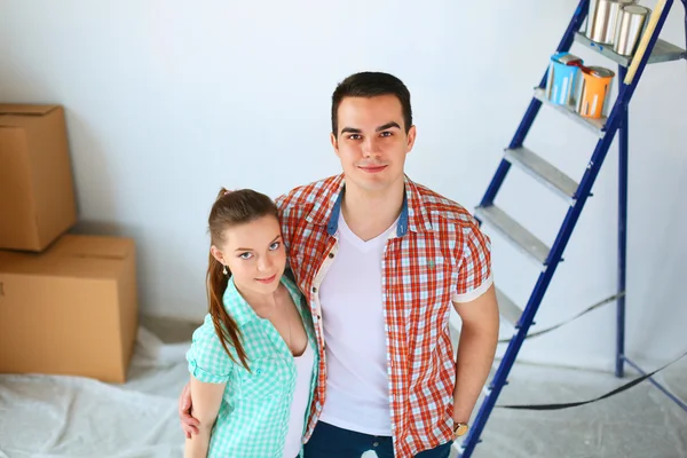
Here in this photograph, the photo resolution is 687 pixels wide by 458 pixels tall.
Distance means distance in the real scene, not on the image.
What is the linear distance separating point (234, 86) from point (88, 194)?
0.77m

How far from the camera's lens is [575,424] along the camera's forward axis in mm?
2980

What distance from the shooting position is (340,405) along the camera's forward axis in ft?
6.25

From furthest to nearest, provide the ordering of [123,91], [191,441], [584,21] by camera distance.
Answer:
1. [123,91]
2. [584,21]
3. [191,441]

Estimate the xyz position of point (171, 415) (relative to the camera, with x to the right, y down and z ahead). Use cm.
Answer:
(-61, 66, 295)

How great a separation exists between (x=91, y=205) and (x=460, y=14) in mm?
1603

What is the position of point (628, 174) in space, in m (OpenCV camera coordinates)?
(0.99, -0.19, 2.91)

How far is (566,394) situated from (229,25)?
1837 mm

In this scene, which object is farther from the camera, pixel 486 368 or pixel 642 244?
pixel 642 244

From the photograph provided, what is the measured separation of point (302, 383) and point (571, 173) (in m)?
1.51

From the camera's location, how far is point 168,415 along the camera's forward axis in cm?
295

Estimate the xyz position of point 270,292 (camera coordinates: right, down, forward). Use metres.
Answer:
(-0.15, 0.14, 1.77)

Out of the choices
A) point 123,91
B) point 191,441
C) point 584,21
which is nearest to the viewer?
point 191,441

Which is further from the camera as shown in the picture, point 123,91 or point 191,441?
point 123,91

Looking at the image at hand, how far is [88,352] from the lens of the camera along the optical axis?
3090 mm

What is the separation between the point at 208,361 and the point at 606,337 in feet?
6.66

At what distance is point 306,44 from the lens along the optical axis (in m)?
2.88

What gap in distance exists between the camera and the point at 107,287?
2986mm

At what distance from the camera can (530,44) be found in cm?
278

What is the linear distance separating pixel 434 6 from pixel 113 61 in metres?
1.17

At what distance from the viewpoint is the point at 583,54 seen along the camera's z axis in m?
2.76

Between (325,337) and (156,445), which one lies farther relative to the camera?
(156,445)

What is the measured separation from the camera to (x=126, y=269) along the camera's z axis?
311 cm
